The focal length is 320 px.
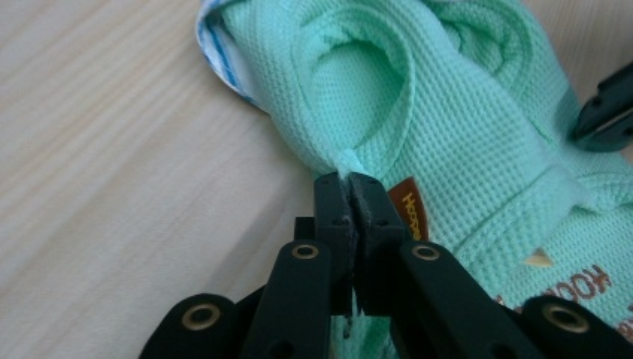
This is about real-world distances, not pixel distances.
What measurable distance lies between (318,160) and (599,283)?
102 millimetres

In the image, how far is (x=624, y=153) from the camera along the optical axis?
0.488 ft

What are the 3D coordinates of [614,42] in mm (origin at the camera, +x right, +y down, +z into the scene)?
(178, -81, 191)

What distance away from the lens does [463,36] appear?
5.90 inches

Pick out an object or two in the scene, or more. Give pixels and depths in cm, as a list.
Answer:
- garment (448, 112): 9.8 cm

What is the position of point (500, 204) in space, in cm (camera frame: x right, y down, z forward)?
(4.9, 0.7, 8.5)

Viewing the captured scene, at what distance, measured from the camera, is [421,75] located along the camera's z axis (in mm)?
104

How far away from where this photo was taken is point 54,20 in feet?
0.47

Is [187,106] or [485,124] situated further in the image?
[187,106]

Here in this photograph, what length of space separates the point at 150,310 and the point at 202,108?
0.08 m

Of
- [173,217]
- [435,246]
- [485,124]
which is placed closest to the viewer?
[435,246]

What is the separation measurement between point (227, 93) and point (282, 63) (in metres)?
0.04

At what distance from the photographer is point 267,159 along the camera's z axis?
0.13m

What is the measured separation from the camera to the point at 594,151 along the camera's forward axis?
13.9 centimetres

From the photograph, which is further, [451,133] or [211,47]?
[211,47]

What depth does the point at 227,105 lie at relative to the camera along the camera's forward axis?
13.7 centimetres

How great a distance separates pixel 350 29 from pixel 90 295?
13.0 centimetres

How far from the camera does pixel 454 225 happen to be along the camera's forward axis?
8.7 centimetres
